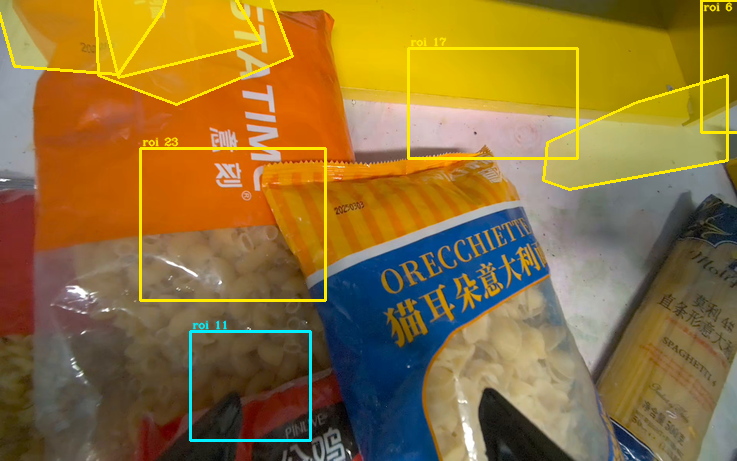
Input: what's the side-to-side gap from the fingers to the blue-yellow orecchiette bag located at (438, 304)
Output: 4.0 centimetres right
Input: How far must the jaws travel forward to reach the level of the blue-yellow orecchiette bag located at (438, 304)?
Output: approximately 3.8 centimetres
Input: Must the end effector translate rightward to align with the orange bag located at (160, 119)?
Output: no
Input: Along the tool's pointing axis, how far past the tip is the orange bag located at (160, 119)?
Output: approximately 7.2 centimetres
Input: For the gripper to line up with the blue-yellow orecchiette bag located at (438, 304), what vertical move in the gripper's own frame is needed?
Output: 1.1 centimetres up
